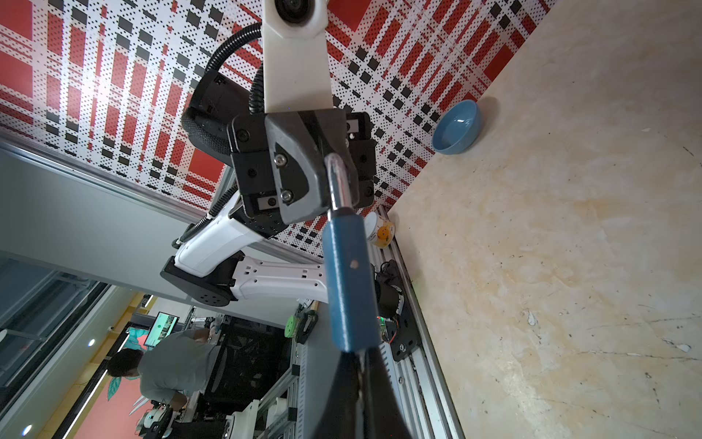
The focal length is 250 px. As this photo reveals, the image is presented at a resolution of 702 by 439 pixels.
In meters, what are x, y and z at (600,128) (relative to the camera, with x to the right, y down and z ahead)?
(0.329, -0.109, 0.330)

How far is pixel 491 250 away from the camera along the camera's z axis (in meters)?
0.40

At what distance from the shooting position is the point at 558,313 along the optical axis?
0.954 feet

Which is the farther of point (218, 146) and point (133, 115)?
point (133, 115)

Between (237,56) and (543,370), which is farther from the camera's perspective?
(237,56)

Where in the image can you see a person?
[167,365]

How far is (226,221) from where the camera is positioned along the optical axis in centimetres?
31.2

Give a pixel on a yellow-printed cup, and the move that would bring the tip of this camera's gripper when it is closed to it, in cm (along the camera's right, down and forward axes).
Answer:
(381,231), offset (6.7, -1.0, 53.0)

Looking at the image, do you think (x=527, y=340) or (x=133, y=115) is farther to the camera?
(x=133, y=115)

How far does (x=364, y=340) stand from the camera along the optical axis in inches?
2.87

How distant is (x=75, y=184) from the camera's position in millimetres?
627

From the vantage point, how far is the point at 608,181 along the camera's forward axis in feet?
0.98

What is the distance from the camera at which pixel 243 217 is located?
0.980 feet

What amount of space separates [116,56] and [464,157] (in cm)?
75.1

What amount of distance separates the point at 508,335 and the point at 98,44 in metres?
0.87

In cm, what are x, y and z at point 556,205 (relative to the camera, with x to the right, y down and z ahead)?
(27.8, -1.2, 34.0)

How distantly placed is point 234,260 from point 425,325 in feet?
1.21

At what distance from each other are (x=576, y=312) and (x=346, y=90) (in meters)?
0.56

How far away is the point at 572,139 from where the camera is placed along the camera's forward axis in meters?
0.35
